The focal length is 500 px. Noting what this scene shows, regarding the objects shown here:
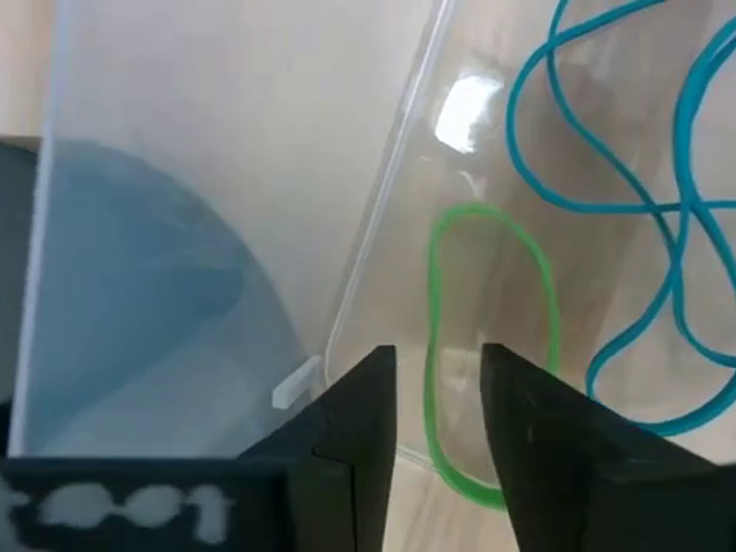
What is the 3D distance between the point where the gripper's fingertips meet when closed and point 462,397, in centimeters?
1.7

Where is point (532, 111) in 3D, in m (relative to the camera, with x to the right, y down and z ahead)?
(0.034, -0.034, 0.101)

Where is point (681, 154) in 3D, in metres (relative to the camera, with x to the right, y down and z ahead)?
(0.060, -0.023, 0.092)

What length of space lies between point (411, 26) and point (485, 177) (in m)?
0.035

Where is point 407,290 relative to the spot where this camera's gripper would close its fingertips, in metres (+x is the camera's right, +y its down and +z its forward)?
(-0.007, -0.017, 0.010)

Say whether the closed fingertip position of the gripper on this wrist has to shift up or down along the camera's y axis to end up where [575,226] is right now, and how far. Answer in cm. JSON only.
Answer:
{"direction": "up", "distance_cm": 3.1}

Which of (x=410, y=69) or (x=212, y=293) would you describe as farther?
(x=212, y=293)

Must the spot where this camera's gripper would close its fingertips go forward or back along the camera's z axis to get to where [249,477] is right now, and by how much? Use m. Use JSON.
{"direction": "back", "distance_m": 0.074}

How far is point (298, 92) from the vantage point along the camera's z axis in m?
0.115

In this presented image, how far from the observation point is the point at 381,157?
0.371 ft

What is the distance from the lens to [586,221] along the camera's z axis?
0.103 metres

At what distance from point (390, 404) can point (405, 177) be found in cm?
5.3

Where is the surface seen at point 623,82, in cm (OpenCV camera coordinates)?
(5.1, -3.9, 9.6)

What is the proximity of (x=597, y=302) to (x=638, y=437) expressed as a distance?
4.8 centimetres

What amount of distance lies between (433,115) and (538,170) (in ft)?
0.084

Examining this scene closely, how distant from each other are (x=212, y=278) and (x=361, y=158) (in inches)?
1.95

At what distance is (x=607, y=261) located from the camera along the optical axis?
103 mm

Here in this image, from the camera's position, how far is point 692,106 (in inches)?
3.57

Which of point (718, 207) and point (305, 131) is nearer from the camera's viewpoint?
point (718, 207)

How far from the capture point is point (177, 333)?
0.433 feet

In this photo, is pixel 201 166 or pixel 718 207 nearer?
pixel 718 207

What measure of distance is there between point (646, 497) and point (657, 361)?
0.068 metres

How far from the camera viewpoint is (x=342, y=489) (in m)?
0.050

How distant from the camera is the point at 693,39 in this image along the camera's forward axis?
0.090 m

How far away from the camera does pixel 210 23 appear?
0.117 m
